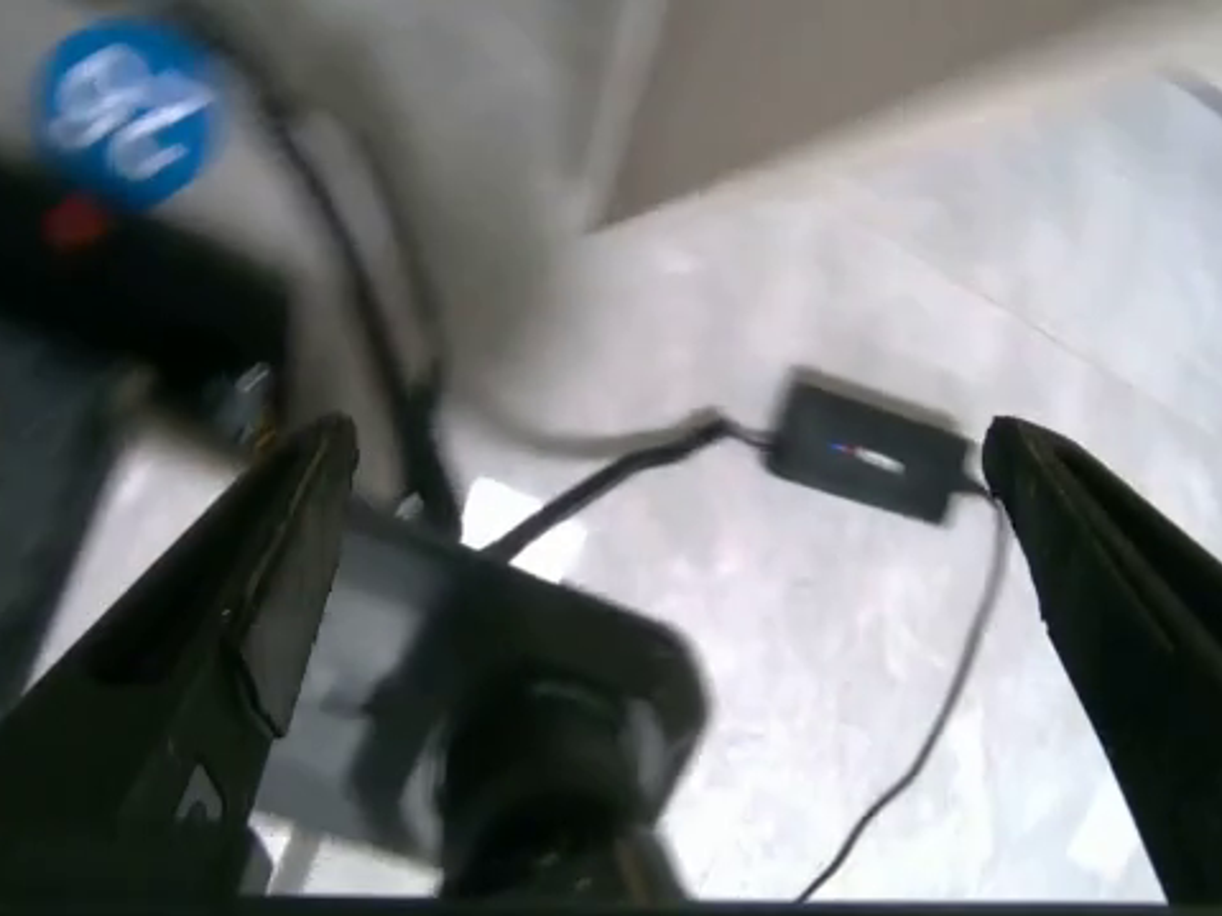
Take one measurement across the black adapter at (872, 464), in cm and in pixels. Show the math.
Actual size ≈ 9.6 cm
Opposite edges: (861, 501), (890, 408)
Size in the image = √((890 - 861)² + (501 - 408)²) = 97 px
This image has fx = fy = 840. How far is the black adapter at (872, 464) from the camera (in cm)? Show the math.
Depth = focal length × actual size / size in the image = 840 × 9.6 / 97 = 83.1 cm
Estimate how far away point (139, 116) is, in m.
0.49
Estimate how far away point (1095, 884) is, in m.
1.06
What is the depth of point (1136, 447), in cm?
93.8
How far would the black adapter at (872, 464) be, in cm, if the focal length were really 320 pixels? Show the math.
Depth = focal length × actual size / size in the image = 320 × 9.6 / 97 = 31.7 cm
